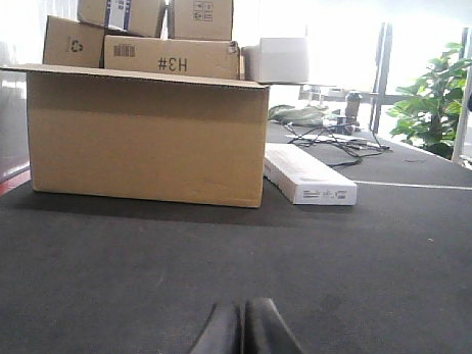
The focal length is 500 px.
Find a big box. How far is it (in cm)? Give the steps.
Location: (147, 139)
Edges: (28, 127), (263, 145)
Apparent size = sqrt((263 - 28)^2 + (145 - 127)^2) = 236 px
True size: about 43.6 cm
Distance = focal length * true size / apparent size = 500 * 43.6 / 236 = 92.4 cm
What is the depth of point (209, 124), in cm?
93.8
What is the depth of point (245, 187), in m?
0.980
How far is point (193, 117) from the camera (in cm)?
93.3
